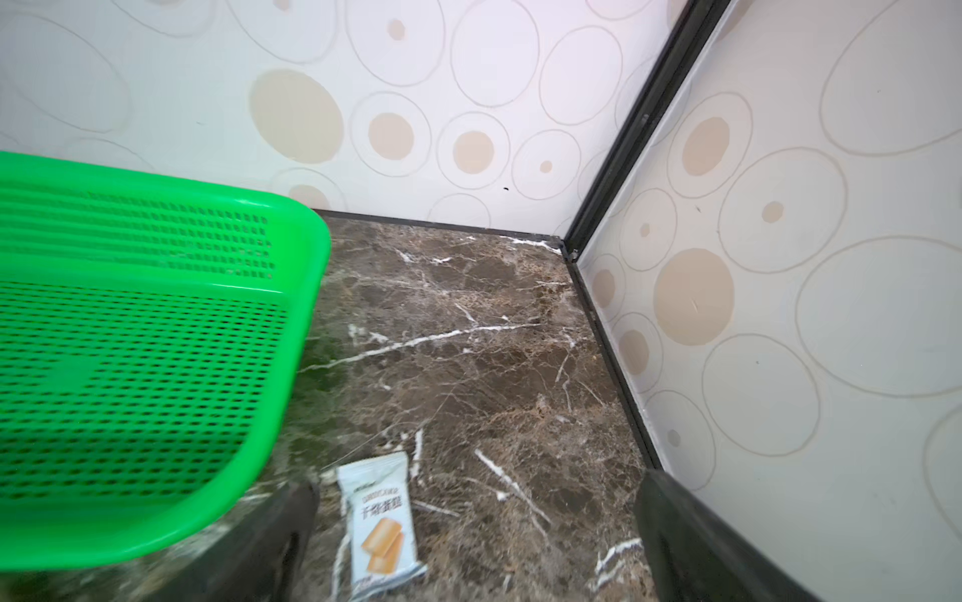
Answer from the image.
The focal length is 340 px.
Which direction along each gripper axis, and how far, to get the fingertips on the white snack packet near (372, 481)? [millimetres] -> Left: 87 millimetres, down: 155 millimetres, forward: 117 millimetres.
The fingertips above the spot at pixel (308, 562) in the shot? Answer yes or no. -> Yes.
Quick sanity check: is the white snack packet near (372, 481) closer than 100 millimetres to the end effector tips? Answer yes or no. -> No.
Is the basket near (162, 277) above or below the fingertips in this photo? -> Above.
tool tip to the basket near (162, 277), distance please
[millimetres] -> Around 402 millimetres.
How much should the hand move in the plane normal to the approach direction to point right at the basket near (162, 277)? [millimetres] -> Left: 318 millimetres, down: 44 millimetres.
